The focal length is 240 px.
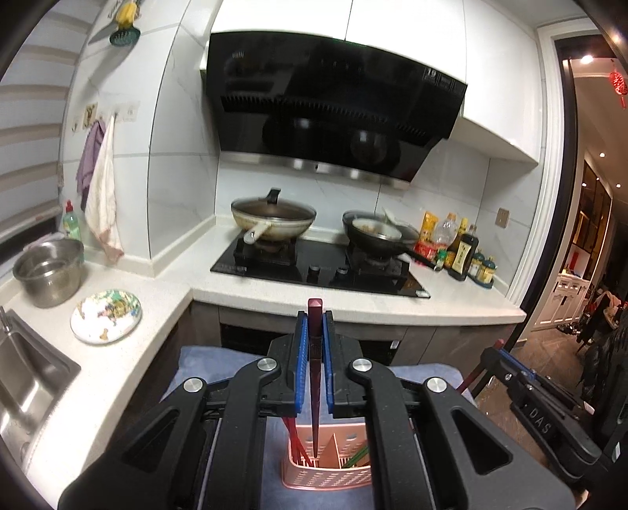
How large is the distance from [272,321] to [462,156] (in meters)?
1.24

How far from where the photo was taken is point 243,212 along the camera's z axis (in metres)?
0.79

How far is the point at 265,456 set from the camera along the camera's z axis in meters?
0.29

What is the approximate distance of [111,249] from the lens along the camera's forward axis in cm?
53.1

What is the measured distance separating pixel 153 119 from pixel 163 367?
63.1 cm

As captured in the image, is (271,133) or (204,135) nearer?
(204,135)

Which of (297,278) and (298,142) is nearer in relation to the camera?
(297,278)

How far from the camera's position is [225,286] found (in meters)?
0.65

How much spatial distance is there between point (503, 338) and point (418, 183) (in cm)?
87.4

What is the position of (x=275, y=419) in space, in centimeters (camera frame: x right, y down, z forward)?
(-7.2, 30.5, 36.8)

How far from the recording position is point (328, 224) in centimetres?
118.0

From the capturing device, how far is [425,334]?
0.74 m

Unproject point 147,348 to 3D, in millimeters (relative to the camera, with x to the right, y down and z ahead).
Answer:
(-340, 192, 379)

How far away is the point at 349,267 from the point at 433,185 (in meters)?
0.67

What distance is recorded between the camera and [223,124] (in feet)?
2.75

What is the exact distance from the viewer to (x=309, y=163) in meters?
1.00

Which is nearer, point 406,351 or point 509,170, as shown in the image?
point 406,351
